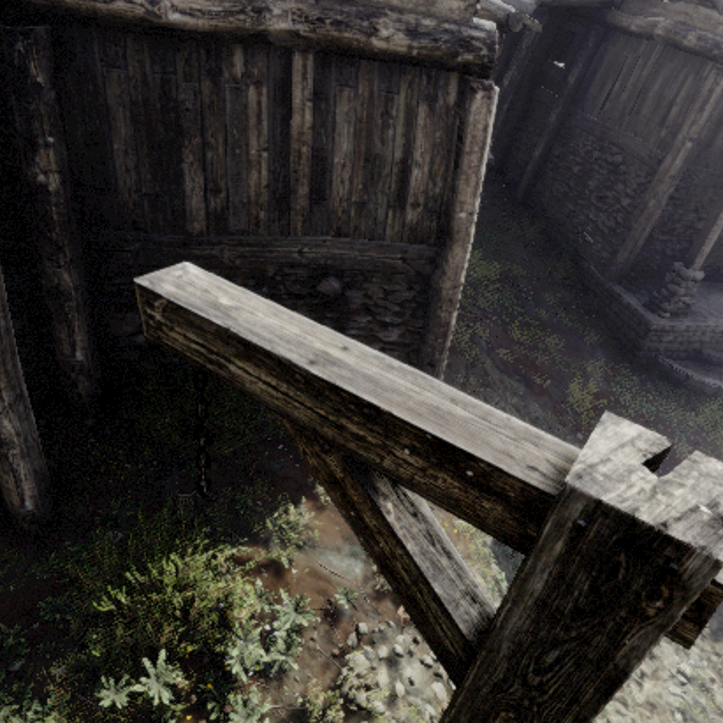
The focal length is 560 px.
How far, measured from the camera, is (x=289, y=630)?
5539mm

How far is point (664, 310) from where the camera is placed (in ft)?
45.3

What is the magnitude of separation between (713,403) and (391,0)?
12253 mm

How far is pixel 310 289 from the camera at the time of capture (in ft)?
24.9

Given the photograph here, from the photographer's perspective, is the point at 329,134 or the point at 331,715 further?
the point at 329,134

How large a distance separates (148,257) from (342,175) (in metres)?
2.53

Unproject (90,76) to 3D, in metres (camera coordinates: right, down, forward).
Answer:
(-2.75, -2.88, 5.84)

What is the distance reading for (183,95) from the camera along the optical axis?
601 centimetres

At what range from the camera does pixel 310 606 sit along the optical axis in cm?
585

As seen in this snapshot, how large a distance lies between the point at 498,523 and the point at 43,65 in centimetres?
632

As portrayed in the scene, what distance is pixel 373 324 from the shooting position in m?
8.04

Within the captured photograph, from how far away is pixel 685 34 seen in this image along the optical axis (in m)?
13.5

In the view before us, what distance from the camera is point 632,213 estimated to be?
48.1ft

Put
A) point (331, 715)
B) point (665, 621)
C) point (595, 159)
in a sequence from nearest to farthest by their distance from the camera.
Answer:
point (665, 621) < point (331, 715) < point (595, 159)

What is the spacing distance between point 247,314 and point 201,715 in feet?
15.5

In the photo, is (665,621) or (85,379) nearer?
(665,621)

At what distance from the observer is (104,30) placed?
18.6ft

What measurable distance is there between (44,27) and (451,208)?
182 inches

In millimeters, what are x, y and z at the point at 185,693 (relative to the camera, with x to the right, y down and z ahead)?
(-1573, 2978, 4921)

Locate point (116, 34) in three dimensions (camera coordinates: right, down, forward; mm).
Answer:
(-2410, -3212, 5693)

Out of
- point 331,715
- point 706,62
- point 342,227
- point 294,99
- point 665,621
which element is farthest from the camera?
point 706,62

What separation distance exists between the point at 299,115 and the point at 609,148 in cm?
1235
